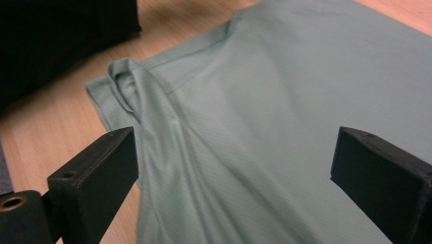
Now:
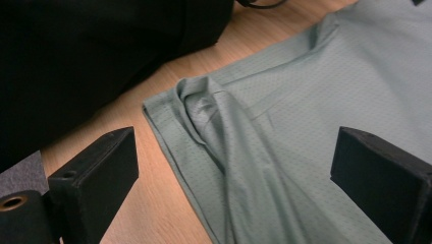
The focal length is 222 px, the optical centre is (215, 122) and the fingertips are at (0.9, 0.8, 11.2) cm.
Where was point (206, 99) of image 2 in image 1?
[130, 76]
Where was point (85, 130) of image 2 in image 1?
[36, 107]
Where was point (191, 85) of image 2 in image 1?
[118, 66]
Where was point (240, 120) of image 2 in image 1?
[154, 89]
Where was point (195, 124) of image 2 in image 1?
[124, 97]
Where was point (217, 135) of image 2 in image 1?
[138, 102]
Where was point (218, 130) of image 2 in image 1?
[139, 98]
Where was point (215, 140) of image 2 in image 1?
[138, 106]
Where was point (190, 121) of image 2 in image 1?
[121, 95]
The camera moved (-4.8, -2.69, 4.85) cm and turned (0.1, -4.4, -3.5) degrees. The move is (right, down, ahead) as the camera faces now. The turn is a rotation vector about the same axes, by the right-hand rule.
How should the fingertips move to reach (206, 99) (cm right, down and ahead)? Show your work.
Same point in image 1: (130, 76)
Lens distortion: small
With the camera's turn undone = (130, 76) rotated by (-0.1, 4.4, 3.5) degrees = (152, 73)
Disparity in x = 152 − 206 = -54 px
Pixels from centre = 152 − 215 = -63 px
Depth = (focal length × move right − pixels from centre × move ahead) ÷ disparity = (222 × (-4.8) − (-63) × 4.85) ÷ (-54) = (-1065.6 − (-305.55)) ÷ (-54) = -760.05 ÷ (-54) = 14.1 cm
Right of the camera = (x − centre x) × depth ÷ focal length = (206 − 215) × 14.1 ÷ 222 = -0.6 cm
Down from the camera = (y − centre y) × depth ÷ focal length = (99 − 122) × 14.1 ÷ 222 = -1.5 cm
Offset = (right, down, depth) − fingertips = (-0.6, -1.5, 14.1) − (0.9, 0.8, 11.2) = (-1.5, -2.3, 2.9) cm
Between the fingers? no
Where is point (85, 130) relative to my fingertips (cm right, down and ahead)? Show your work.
Same point in image 1: (36, 107)
Lens distortion: small
With the camera's turn undone = (36, 107) rotated by (-0.1, 4.4, 3.5) degrees = (64, 98)
Disparity in y = 98 − 130 = -32 px
Pixels from centre = 98 − 122 = -24 px
Depth = (focal length × move down − pixels from centre × move ahead) ÷ disparity = (222 × (-2.69) − (-24) × 4.85) ÷ (-32) = (-597.18 − (-116.4)) ÷ (-32) = -480.78 ÷ (-32) = 15.0 cm
Right of the camera = (x − centre x) × depth ÷ focal length = (85 − 215) × 15.0 ÷ 222 = -8.8 cm
Down from the camera = (y − centre y) × depth ÷ focal length = (130 − 122) × 15.0 ÷ 222 = 0.5 cm
Offset = (right, down, depth) − fingertips = (-8.8, 0.5, 15.0) − (0.9, 0.8, 11.2) = (-9.7, -0.3, 3.8) cm
Between the fingers? no
